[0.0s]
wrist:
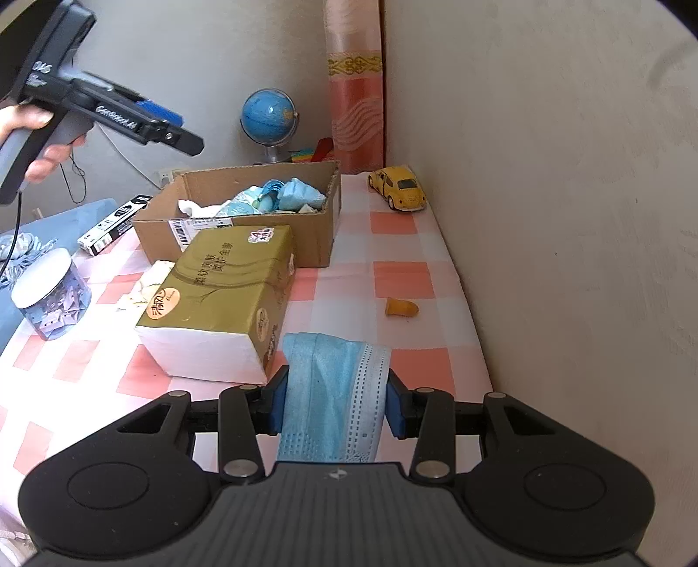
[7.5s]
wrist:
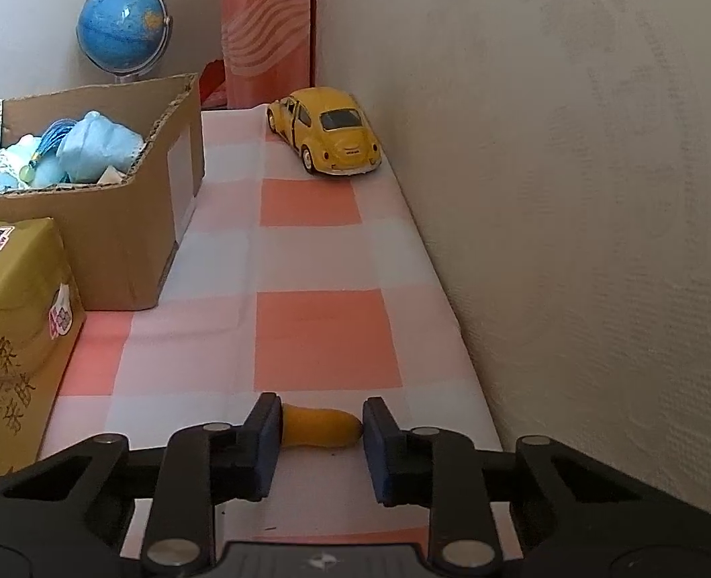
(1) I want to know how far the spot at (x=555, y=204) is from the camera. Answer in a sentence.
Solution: From the look of it, the spot at (x=555, y=204) is 139mm from the camera.
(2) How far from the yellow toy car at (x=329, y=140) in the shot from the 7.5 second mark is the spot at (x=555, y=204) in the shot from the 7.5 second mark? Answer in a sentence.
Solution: distance from the spot at (x=555, y=204) in the shot from the 7.5 second mark to the yellow toy car at (x=329, y=140) in the shot from the 7.5 second mark is roughly 191mm
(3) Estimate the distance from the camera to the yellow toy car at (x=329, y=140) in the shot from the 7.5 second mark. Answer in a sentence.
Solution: Seen from the camera, the yellow toy car at (x=329, y=140) in the shot from the 7.5 second mark lies at a depth of 302mm.
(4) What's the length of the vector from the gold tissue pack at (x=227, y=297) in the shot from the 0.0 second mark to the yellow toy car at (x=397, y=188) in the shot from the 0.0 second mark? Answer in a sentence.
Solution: The gold tissue pack at (x=227, y=297) in the shot from the 0.0 second mark and the yellow toy car at (x=397, y=188) in the shot from the 0.0 second mark sit about 280mm from each other.
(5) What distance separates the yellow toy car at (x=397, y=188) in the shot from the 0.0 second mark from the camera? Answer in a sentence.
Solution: Looking through the camera, the yellow toy car at (x=397, y=188) in the shot from the 0.0 second mark is about 402mm away.
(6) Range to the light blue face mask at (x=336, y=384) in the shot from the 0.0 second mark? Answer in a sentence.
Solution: The depth of the light blue face mask at (x=336, y=384) in the shot from the 0.0 second mark is 123mm.
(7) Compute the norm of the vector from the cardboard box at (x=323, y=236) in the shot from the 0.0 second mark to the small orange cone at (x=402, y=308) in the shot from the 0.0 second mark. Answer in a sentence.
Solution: In the real scene, the cardboard box at (x=323, y=236) in the shot from the 0.0 second mark and the small orange cone at (x=402, y=308) in the shot from the 0.0 second mark are separated by 101mm, point to point.
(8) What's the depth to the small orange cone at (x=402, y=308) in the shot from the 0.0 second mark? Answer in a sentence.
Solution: In camera coordinates, the small orange cone at (x=402, y=308) in the shot from the 0.0 second mark has a depth of 270mm.
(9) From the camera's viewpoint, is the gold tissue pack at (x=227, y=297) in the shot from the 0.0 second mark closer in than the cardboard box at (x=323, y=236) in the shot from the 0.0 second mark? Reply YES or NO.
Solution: YES
